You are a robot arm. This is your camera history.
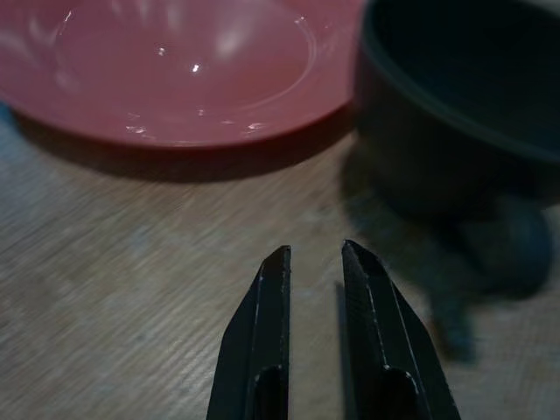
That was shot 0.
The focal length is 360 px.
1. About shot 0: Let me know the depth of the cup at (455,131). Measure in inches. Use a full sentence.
The picture puts the cup at (455,131) at a depth of 3.6 in.
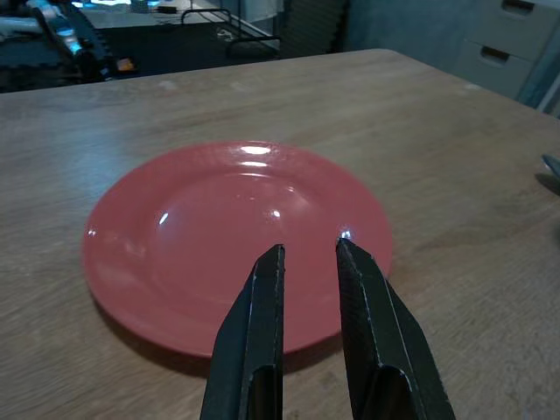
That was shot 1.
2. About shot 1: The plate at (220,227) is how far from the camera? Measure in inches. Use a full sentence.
The range from the camera to the plate at (220,227) is 10.4 in.
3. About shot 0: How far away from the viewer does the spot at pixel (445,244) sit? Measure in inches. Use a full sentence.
Seen from the camera, the spot at pixel (445,244) lies at a depth of 5.7 in.
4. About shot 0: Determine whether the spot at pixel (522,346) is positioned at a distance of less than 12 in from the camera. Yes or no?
Yes.
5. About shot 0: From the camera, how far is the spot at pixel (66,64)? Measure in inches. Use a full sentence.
The spot at pixel (66,64) sits 6.5 in from the camera.
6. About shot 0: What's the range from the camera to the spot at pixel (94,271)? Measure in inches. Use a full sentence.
The depth of the spot at pixel (94,271) is 4.9 in.
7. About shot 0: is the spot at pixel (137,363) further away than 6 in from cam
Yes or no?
No.
